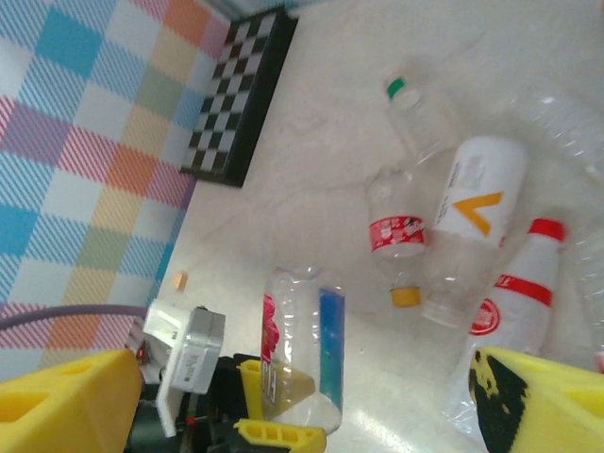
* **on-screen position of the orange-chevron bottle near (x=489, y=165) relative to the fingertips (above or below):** above
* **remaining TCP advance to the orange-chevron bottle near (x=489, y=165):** 10.4 inches
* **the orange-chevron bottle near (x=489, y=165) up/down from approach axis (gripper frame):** down: 1.1 inches
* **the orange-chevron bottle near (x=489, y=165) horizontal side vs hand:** right
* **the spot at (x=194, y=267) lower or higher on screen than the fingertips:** higher
